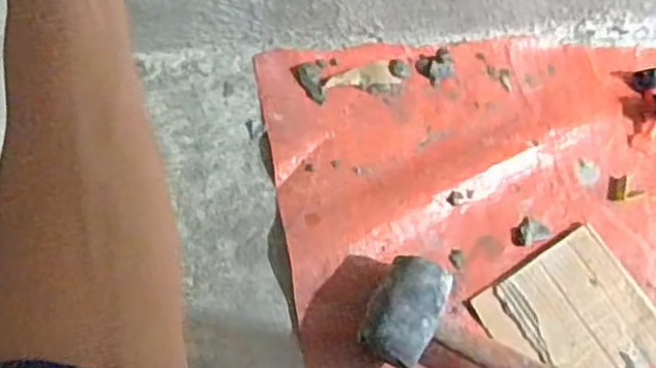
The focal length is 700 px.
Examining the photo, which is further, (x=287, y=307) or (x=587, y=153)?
(x=587, y=153)

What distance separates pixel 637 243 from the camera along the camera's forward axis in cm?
75.7

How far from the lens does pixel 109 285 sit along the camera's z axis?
0.250 m

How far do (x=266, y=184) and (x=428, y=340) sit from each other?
218 millimetres

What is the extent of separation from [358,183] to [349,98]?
9.3cm

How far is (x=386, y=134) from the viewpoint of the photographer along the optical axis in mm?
749

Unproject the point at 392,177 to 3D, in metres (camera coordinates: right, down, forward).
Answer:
(0.063, -0.006, 0.732)

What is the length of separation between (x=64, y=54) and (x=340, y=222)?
0.445 m

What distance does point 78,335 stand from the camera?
0.773ft

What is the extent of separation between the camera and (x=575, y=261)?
730 mm

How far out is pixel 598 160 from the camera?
0.778 m

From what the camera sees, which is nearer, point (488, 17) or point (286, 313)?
point (286, 313)

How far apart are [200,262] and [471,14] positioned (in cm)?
37.1

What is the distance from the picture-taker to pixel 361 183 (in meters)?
0.726

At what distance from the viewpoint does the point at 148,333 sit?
0.259 metres

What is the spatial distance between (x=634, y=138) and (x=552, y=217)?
13.3 cm

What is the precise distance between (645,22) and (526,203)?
0.846 feet

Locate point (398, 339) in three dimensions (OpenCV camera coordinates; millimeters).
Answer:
(61, 137, 623)

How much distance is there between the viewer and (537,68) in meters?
0.807

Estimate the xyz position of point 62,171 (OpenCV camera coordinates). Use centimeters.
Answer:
(-10.4, -0.5, 26.6)

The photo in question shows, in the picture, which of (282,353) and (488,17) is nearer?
(282,353)
